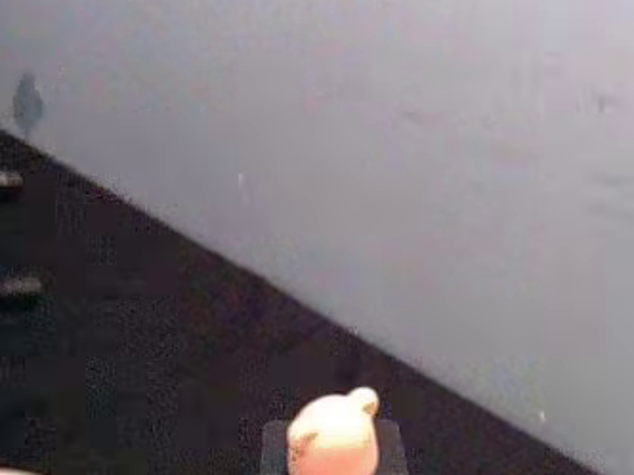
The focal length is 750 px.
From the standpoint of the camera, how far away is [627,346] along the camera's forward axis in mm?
441

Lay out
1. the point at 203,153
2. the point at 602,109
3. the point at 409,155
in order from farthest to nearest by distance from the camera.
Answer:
1. the point at 203,153
2. the point at 409,155
3. the point at 602,109

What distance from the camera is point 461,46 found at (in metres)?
0.456

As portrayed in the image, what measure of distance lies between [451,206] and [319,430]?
37.3cm

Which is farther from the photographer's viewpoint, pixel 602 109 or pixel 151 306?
pixel 151 306

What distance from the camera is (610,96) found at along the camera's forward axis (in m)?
0.407

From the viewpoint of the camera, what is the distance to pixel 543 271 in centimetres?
46.3

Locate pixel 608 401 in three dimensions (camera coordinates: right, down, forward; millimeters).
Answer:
(174, 98, 458)

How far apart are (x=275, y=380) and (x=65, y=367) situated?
13.9 centimetres

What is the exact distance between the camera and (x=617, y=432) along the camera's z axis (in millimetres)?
460

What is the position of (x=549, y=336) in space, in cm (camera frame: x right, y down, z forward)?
(14.3, 6.1, 47.2)

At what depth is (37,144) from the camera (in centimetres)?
82.3

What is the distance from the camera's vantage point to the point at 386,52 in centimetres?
49.2

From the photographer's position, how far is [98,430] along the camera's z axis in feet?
1.469

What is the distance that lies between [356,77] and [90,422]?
0.282m

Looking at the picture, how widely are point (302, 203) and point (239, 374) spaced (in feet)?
0.474

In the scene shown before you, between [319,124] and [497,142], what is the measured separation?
141mm

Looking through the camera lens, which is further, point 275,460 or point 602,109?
point 602,109

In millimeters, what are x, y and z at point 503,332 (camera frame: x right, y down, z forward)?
(120, 62, 494)

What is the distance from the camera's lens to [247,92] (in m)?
0.587

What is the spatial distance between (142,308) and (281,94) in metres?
0.193

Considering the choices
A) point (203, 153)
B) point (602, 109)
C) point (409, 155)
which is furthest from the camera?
point (203, 153)

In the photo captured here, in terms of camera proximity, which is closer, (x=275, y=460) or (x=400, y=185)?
(x=275, y=460)
